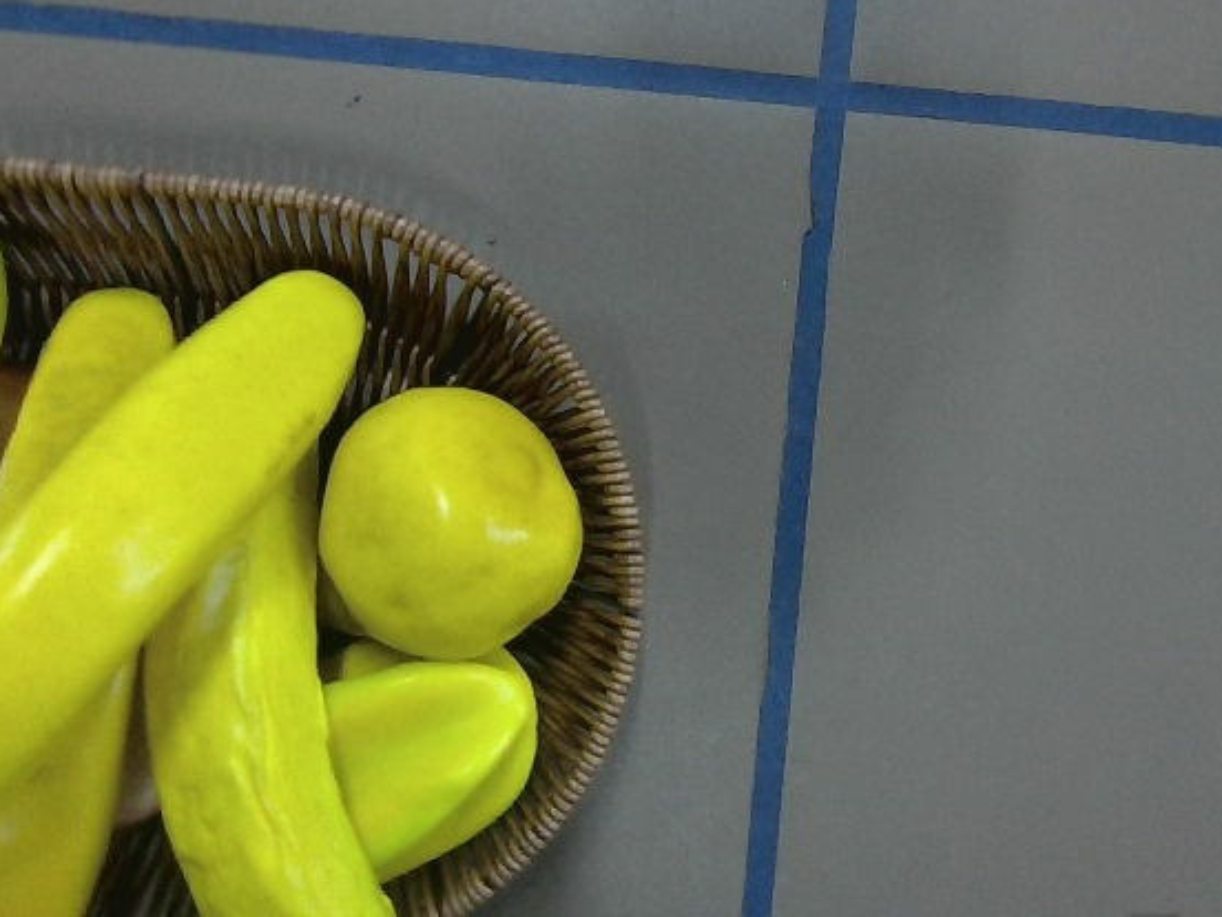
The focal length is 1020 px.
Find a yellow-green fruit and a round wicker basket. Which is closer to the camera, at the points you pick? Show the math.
Yellow-green fruit: at (452, 528), depth ≈ 26.4 cm
Round wicker basket: at (191, 240), depth ≈ 31.2 cm
Depths: 26.4 < 31.2
Closer to the camera: yellow-green fruit
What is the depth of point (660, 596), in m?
0.35
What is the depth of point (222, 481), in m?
0.24
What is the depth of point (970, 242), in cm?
34.7
